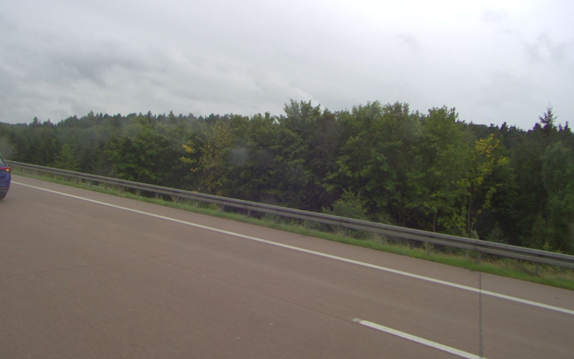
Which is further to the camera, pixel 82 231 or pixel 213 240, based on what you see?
pixel 213 240

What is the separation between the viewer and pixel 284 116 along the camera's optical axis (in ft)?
171

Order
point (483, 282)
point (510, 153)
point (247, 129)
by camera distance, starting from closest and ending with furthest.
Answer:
point (483, 282) < point (510, 153) < point (247, 129)

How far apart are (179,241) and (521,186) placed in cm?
4677

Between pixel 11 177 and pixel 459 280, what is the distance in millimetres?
11133

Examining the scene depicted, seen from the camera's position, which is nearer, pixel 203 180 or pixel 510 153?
pixel 510 153

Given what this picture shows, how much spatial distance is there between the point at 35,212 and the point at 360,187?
108 ft

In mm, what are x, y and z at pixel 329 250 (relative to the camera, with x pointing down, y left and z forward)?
(1799, -1098, 9336)

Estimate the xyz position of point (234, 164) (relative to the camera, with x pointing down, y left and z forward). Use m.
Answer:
(-1.98, 7.34, 48.77)

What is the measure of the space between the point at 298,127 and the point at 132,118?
102ft

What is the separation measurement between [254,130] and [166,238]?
42704 mm

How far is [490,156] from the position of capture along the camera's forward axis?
34611 mm

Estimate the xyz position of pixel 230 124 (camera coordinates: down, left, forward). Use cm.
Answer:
(-753, 816, 5043)

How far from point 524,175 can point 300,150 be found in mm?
23013

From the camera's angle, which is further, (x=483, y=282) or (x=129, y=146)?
(x=129, y=146)

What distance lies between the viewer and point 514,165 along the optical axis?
43.4 meters

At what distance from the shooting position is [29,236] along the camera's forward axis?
20.3 feet

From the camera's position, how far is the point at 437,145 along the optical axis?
117 feet

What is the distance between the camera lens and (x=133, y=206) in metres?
13.4

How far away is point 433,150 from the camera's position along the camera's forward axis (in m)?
38.8

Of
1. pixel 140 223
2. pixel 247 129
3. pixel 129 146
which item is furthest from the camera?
pixel 129 146

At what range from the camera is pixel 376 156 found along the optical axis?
36.4 meters

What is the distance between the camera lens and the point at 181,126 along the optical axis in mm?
61377
